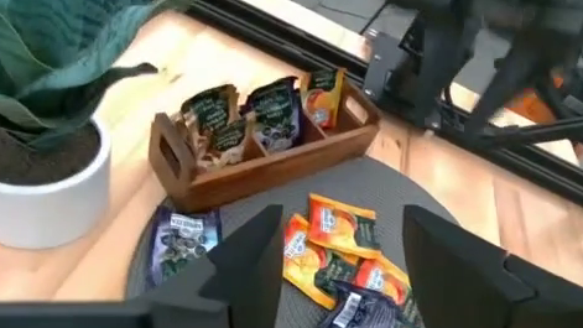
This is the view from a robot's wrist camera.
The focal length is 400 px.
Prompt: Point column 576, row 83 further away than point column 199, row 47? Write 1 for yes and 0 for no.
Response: 1

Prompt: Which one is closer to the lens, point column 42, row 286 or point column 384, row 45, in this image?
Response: That's point column 42, row 286.

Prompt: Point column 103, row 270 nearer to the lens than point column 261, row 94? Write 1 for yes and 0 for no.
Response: 1

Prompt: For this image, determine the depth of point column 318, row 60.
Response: 58.7 cm, roughly.

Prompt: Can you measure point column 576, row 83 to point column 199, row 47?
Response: Roughly 189.5 cm in a straight line.

